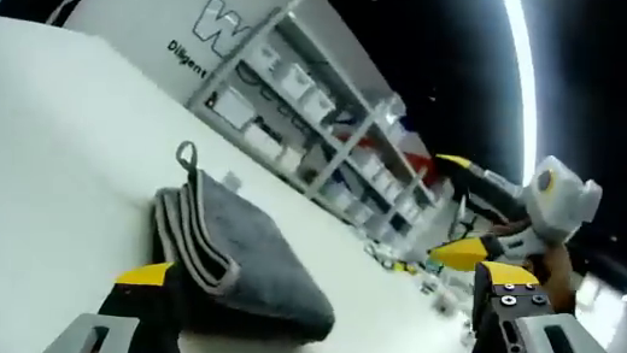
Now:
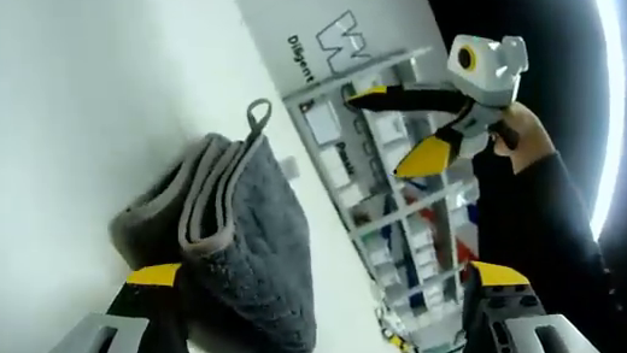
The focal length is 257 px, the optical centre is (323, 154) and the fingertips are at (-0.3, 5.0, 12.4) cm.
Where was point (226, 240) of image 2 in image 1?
[236, 272]
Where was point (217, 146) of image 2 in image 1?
[172, 201]
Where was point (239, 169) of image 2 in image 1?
[200, 211]
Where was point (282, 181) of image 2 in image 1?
[233, 197]
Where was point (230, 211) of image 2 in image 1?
[220, 249]
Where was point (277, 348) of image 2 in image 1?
[307, 326]
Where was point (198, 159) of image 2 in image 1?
[165, 219]
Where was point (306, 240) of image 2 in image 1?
[277, 230]
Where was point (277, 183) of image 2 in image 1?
[231, 202]
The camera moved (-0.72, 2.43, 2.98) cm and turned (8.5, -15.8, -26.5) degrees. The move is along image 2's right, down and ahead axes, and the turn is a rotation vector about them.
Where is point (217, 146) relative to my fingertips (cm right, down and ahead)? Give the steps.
In image 1: (172, 201)
Lens distortion: too large to triangulate
Depth by eye ≈ 22.1 cm
Right of the camera ≈ -9.7 cm
Down from the camera ≈ -0.8 cm
Offset = (right, down, depth) - fingertips = (-9.7, -0.8, 22.1) - (-0.3, 5.0, 12.4) = (-9.4, -5.8, 9.7) cm
Is that point where the fingertips would close? no
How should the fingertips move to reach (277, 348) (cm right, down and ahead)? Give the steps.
In image 1: (307, 326)
Lens distortion: too large to triangulate
Depth by eye ≈ 14.0 cm
Right of the camera ≈ -3.2 cm
Down from the camera ≈ 13.6 cm
Offset = (right, down, depth) - fingertips = (-3.2, 13.6, 14.0) - (-0.3, 5.0, 12.4) = (-2.9, 8.6, 1.6) cm
Is that point where the fingertips would close? no
